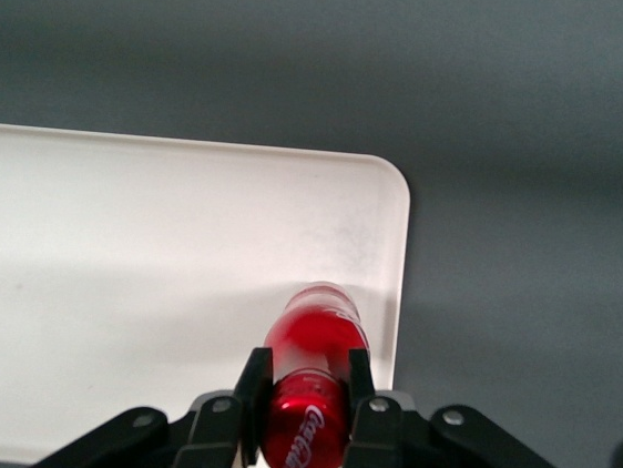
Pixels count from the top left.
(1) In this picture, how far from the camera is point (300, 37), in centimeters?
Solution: 33.6 cm
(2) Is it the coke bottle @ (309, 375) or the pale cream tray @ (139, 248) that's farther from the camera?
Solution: the pale cream tray
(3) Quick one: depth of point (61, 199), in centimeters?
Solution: 35.1 cm
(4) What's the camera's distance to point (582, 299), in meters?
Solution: 0.328 m
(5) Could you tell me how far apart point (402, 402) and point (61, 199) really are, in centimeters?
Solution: 33.7 cm
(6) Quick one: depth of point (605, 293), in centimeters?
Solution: 32.7 cm
